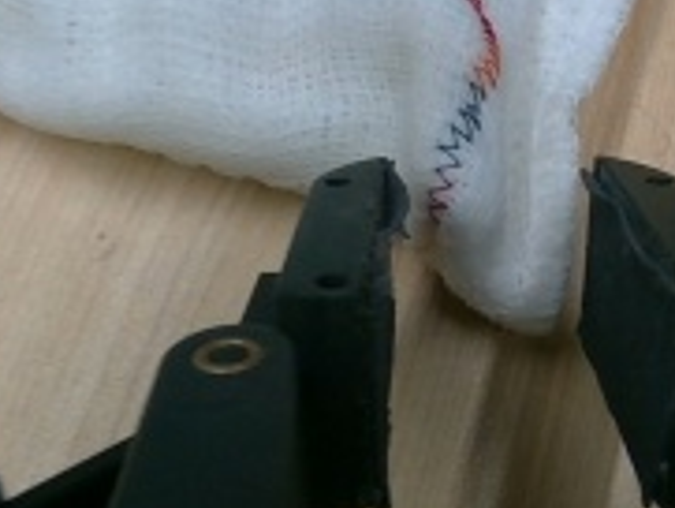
- the surface at <322, 457> depth value: 3.1in.
- the surface at <322, 457> ↔ the surface at <72, 155> distance: 2.9in.
- distance from camera to the surface at <374, 65>: 4.2in.
- estimated 3D distance, the surface at <624, 282> to the surface at <531, 270>: 0.6in.
- the surface at <98, 155> depth: 5.2in.
- lens-to-surface at <531, 270> distance: 3.8in.
- distance from the surface at <576, 192> to the surface at <98, 155>: 2.9in.
- camera-to-surface at <624, 282> distance: 3.2in.
